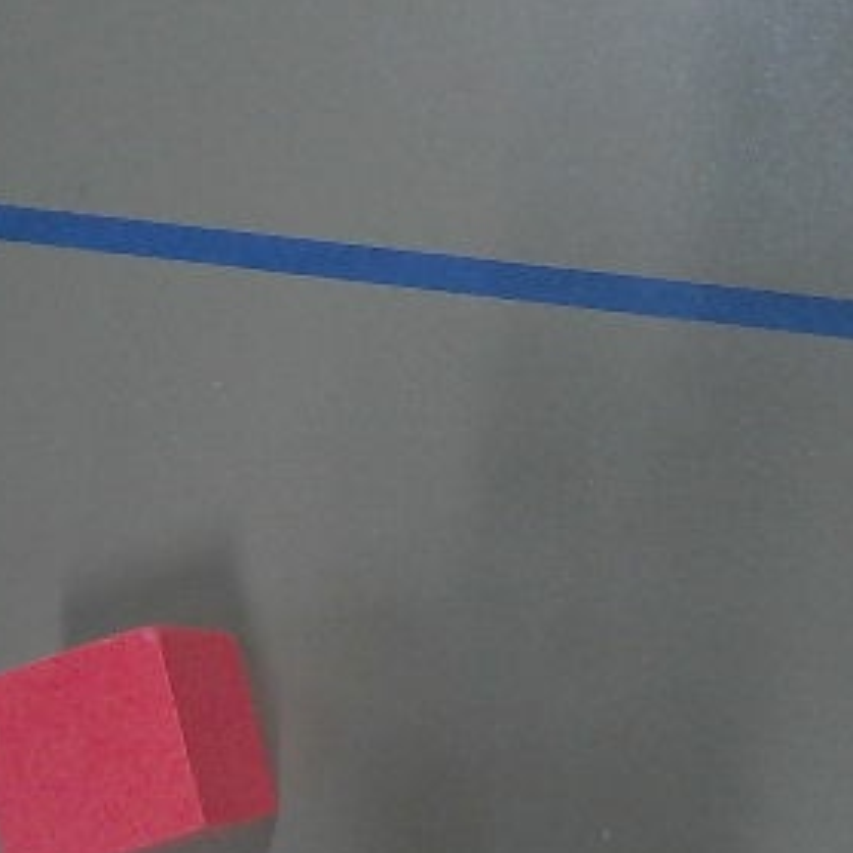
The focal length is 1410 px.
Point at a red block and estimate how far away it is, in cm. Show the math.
Location: (120, 744)
Edges: (92, 647), (145, 848)
Apparent span = √((145 - 92)² + (848 - 647)²) = 208 px
True span ≈ 4.8 cm
Depth = focal length × true span / apparent span = 1410 × 4.8 / 208 = 32.5 cm
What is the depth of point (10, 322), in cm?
39.2
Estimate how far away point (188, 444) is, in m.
0.38
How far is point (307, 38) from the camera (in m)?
0.39
